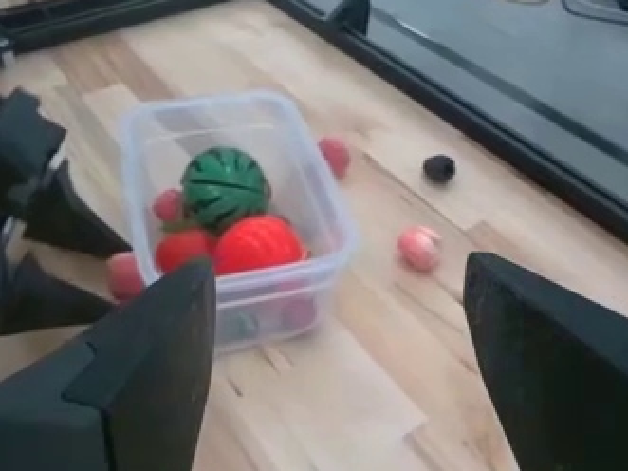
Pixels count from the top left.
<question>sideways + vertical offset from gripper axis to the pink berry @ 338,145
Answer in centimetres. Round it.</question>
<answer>Right 3 centimetres, down 10 centimetres.</answer>
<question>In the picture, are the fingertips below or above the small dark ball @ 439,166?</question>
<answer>Below.</answer>
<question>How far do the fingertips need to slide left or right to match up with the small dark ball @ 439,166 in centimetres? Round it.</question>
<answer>Right 12 centimetres.</answer>
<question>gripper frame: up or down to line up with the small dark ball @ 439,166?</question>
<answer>Down.</answer>
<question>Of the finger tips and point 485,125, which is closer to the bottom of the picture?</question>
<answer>The finger tips.</answer>
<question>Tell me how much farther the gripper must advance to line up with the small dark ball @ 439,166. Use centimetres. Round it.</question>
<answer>38 centimetres.</answer>
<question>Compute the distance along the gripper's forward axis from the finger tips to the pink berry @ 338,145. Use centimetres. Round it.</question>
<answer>38 centimetres.</answer>
